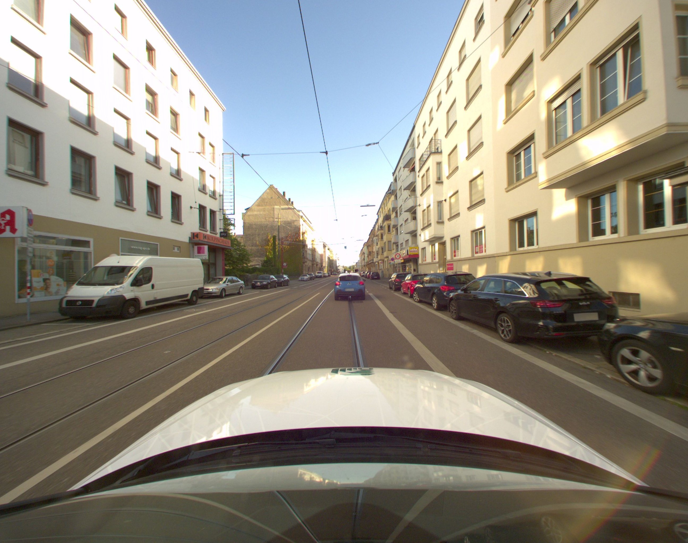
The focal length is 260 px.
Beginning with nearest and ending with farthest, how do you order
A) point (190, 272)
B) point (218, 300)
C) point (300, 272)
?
point (190, 272) → point (218, 300) → point (300, 272)

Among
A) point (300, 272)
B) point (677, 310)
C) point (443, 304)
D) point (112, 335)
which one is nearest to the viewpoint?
point (677, 310)

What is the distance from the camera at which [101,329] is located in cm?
759

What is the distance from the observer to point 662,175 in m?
5.27

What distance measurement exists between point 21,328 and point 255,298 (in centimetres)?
900

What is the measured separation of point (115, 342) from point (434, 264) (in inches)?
863

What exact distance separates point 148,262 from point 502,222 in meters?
16.2

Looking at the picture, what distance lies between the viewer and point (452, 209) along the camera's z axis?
1931 cm

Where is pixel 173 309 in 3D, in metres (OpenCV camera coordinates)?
(-7.98, 1.80, 11.74)

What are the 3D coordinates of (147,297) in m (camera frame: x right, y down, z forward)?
(-8.17, 1.10, 10.48)

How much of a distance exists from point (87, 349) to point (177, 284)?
7322 mm

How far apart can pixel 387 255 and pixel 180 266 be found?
125 feet

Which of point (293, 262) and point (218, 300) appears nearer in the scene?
point (218, 300)

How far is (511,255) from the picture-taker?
12072 mm

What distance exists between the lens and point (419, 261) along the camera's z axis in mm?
28460

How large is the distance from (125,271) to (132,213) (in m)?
5.79

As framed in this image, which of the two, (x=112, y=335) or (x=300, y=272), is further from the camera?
(x=300, y=272)

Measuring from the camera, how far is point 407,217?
112 feet

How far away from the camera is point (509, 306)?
544cm

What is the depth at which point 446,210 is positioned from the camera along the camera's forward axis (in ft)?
66.1

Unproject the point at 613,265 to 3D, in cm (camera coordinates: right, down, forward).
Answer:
(761, -14, 741)

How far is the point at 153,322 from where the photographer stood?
846 cm

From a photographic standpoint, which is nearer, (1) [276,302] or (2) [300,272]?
(1) [276,302]
